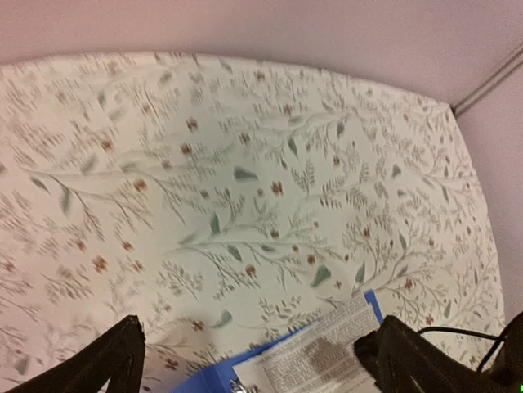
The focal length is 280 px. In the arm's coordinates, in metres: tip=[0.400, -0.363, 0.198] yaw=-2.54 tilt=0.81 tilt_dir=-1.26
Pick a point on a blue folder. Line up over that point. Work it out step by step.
Blue folder: at (213, 380)
Going straight down, the gripper lands at: (203, 301)
Gap right in the image ≈ 0.010 m
Gap up in the image ≈ -0.089 m
Image right, in the arm's axes = (cos(yaw), sin(yaw)) = (cos(-2.54), sin(-2.54)) = (-0.824, -0.566)
Image up, in the arm's axes = (-sin(yaw), cos(yaw)) = (0.566, -0.824)
Move = gap right × image right + gap up × image up = 0.010 × (-0.824, -0.566) + (-0.089) × (0.566, -0.824) = (-0.059, 0.068) m
New position = tip + move = (0.400, -0.363) + (-0.059, 0.068) = (0.341, -0.295) m
Distance to move = √((-0.059)² + 0.068²) = 0.090 m
Lined up to begin with (within 0.02 m)? 0.090 ≥ 0.02, so no
